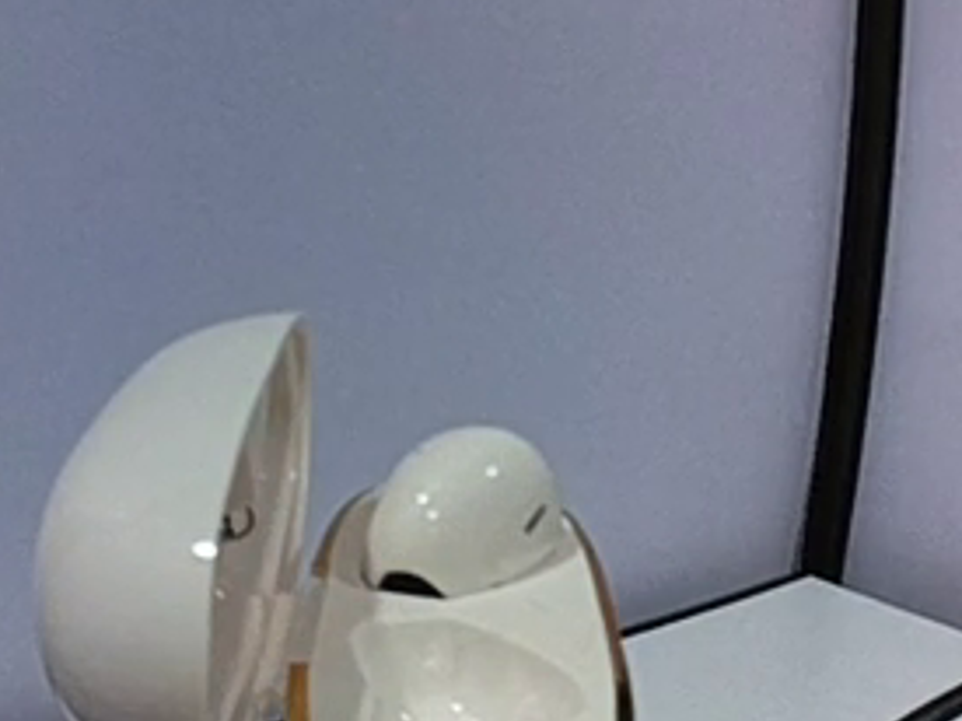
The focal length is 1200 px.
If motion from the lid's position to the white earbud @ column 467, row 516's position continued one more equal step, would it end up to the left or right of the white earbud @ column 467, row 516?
Right.
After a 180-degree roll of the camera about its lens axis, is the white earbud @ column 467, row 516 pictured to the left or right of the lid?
Left.
